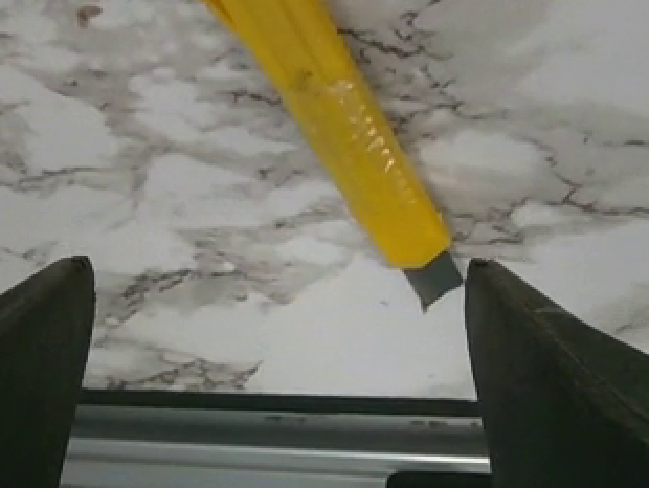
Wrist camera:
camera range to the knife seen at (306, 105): 21.9 cm.
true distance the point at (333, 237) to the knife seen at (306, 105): 6.2 cm.
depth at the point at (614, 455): 8.3 cm.
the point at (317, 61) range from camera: 20.9 cm.
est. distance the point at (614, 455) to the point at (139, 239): 23.0 cm.
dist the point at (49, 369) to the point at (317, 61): 11.2 cm.
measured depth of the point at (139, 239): 29.1 cm.
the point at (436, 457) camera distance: 34.4 cm.
